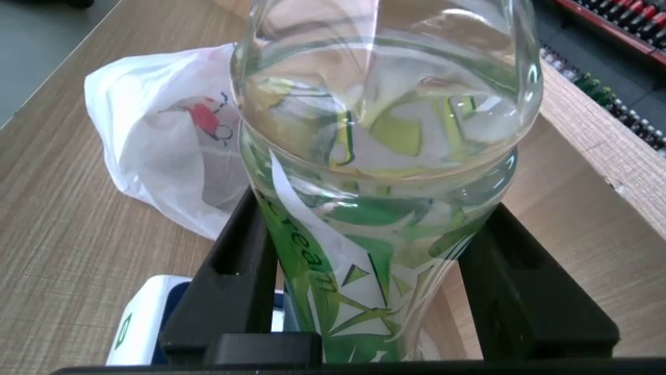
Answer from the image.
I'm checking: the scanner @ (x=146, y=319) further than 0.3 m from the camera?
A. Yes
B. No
B
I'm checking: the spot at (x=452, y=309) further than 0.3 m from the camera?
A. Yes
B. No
A
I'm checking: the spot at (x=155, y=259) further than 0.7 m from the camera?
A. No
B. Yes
A
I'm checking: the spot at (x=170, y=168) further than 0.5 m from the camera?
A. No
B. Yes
A
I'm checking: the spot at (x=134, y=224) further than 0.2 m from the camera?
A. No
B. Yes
B
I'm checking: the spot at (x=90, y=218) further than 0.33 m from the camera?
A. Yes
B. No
B
